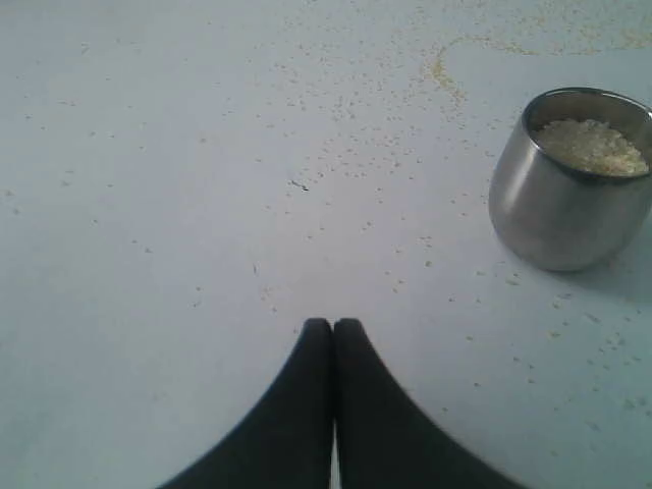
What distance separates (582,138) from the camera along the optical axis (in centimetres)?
25.5

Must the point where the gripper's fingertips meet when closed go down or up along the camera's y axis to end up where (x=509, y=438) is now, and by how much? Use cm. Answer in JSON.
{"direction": "down", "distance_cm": 5.9}

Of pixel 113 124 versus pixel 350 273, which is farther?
pixel 113 124

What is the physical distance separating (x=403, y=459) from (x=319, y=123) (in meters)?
0.312

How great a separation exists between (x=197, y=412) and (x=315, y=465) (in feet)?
0.572

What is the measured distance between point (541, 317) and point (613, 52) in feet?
0.920

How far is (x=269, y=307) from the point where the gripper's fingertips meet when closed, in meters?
0.140

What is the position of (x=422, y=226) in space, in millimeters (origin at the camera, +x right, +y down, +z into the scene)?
(57, 2, 293)

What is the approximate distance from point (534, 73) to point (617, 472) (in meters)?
0.296

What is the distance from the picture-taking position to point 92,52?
1.399 ft

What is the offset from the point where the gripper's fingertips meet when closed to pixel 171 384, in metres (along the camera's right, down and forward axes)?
(-0.071, 0.042, 0.109)

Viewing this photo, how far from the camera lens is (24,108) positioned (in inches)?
14.72

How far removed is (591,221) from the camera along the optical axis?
0.230 metres

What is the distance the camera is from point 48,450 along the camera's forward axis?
210 mm

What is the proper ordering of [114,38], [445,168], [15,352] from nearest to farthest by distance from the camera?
[15,352] → [445,168] → [114,38]

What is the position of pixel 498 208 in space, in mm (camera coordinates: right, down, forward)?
(90, -7, 261)

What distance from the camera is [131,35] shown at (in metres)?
0.445

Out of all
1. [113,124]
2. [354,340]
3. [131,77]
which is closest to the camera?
[354,340]

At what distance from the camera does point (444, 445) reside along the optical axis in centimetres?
6.9

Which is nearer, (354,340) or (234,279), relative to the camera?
(354,340)

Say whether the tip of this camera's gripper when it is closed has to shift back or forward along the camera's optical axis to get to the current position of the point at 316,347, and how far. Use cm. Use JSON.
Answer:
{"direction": "back", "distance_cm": 2.1}

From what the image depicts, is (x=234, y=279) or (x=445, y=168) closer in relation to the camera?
(x=234, y=279)

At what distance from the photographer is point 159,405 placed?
0.729 ft

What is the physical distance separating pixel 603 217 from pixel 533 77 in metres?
0.203

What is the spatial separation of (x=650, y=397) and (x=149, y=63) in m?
0.403

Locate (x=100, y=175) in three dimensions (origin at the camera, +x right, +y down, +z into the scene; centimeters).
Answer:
(-14.4, -3.0, 32.4)

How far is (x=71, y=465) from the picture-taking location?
8.10 inches
